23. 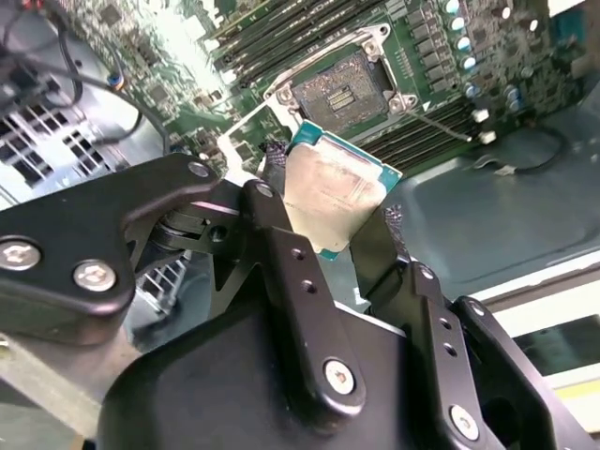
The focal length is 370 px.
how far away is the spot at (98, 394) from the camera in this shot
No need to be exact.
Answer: Approx. 56 millimeters.
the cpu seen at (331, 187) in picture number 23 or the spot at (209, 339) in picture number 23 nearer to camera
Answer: The spot at (209, 339) in picture number 23.
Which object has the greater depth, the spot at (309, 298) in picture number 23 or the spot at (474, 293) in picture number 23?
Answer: The spot at (474, 293) in picture number 23.
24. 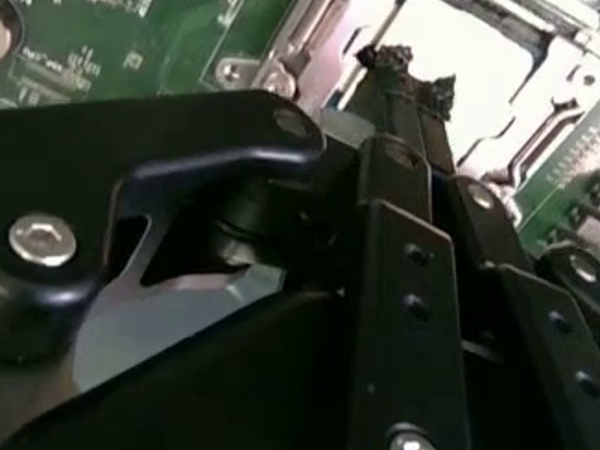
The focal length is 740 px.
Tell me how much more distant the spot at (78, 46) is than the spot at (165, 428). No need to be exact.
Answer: Approx. 137 millimeters.
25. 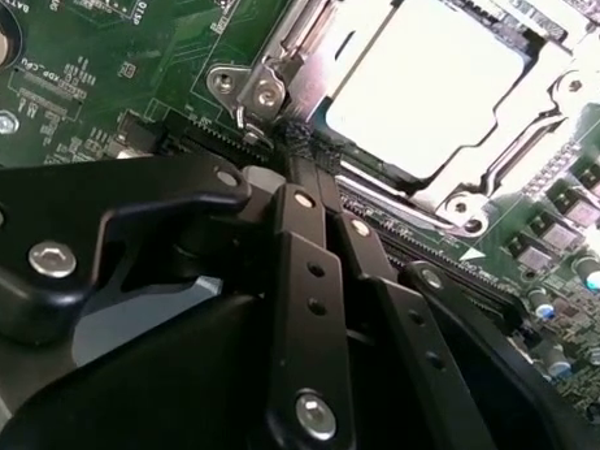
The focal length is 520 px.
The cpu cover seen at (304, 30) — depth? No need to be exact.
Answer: Approx. 132 millimeters.
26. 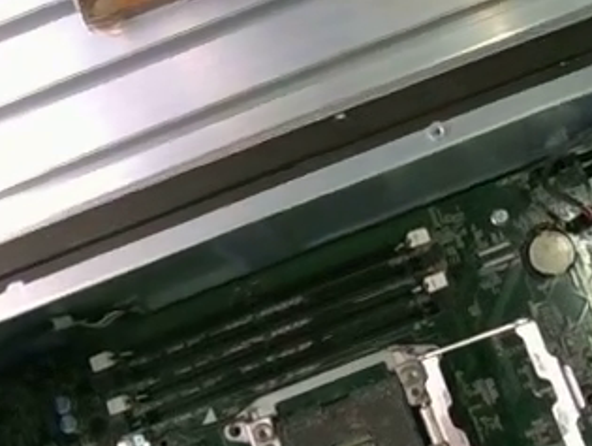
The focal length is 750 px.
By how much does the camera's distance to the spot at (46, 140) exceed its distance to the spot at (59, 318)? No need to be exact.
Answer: Approx. 85 millimeters.
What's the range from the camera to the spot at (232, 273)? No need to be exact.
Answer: Approx. 332 millimeters.
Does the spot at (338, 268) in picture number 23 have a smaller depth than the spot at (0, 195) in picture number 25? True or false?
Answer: False.
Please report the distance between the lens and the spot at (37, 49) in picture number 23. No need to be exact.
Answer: Approx. 266 millimeters.
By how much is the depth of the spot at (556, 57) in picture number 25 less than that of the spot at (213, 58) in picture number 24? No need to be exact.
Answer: 63 millimeters.
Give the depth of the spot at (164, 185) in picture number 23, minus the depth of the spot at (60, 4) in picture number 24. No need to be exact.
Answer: -104 millimeters.
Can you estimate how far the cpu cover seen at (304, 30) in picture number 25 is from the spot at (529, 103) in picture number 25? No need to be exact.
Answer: Approx. 65 millimeters.
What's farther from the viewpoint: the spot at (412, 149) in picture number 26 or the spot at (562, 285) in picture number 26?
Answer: The spot at (562, 285) in picture number 26.
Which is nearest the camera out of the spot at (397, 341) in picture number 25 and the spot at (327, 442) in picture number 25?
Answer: The spot at (327, 442) in picture number 25.
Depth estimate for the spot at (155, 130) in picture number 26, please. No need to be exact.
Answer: Approx. 379 millimeters.
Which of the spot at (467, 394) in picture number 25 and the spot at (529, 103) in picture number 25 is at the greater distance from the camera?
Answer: The spot at (529, 103) in picture number 25.
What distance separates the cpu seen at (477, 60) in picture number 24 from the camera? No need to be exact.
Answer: Approx. 185 millimeters.
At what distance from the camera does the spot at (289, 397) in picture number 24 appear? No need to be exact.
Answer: Approx. 74 millimeters.
